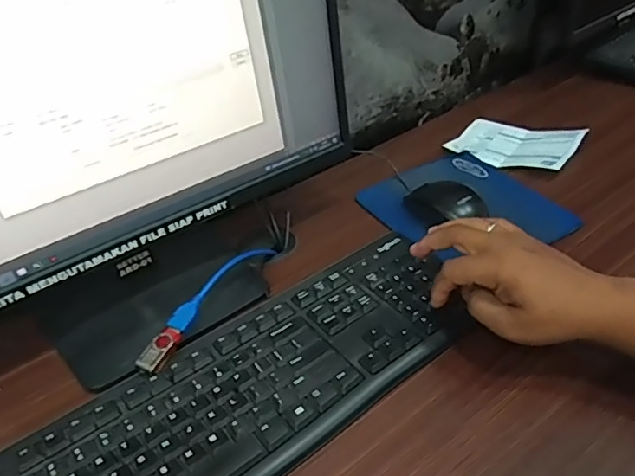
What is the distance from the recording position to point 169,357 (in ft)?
1.534

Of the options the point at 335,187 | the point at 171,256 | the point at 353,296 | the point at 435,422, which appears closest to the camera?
the point at 435,422

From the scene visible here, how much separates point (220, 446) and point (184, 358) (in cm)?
9.7

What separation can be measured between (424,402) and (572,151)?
412mm

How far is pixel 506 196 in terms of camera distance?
64.0 cm

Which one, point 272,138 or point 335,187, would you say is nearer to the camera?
point 272,138

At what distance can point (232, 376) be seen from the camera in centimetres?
44.3

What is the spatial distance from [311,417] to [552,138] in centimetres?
51.0

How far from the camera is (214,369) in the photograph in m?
0.452

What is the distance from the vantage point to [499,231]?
0.437 meters

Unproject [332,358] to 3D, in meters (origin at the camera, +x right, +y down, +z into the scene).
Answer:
(0.013, 0.102, 0.446)

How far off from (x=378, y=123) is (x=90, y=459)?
22.81 inches

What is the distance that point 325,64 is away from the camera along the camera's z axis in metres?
0.551

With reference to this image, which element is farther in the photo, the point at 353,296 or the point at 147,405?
the point at 353,296

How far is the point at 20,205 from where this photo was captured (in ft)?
1.439

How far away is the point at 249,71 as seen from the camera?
0.506 metres

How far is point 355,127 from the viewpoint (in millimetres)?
774

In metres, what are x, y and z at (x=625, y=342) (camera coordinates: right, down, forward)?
(0.229, 0.077, 0.377)

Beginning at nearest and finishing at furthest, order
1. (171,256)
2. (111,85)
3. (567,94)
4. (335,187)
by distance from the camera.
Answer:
(111,85)
(171,256)
(335,187)
(567,94)

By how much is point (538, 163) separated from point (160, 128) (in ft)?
1.461

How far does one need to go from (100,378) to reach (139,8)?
304 millimetres

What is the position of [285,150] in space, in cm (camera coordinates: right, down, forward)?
(-3.0, -8.7, 56.2)

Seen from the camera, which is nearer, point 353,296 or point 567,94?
point 353,296
